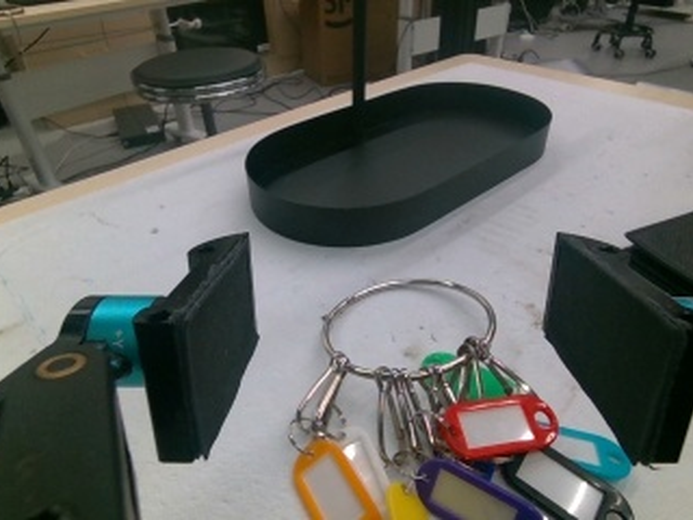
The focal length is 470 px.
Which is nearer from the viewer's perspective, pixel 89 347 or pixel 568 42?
pixel 89 347

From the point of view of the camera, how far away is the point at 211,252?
97 mm

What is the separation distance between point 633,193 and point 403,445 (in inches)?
11.26

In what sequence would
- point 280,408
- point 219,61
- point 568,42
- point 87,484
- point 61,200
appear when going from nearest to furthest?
point 87,484 < point 280,408 < point 61,200 < point 219,61 < point 568,42

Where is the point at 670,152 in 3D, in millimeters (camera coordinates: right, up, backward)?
(289, 96, -409)

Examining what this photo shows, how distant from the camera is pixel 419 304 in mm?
266

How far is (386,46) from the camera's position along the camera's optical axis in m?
2.605

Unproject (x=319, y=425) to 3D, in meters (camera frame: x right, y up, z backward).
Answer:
(-0.011, -0.068, -0.194)

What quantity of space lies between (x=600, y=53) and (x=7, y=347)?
141.71 inches

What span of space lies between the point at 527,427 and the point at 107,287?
9.72 inches

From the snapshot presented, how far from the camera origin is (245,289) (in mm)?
103

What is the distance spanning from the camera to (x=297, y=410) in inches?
7.89

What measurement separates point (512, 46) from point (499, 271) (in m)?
3.279

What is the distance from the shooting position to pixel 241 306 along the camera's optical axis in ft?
0.327

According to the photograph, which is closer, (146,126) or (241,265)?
(241,265)

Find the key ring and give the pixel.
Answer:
[410,326]

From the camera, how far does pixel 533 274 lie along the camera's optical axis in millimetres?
282

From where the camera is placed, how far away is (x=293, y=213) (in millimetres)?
304
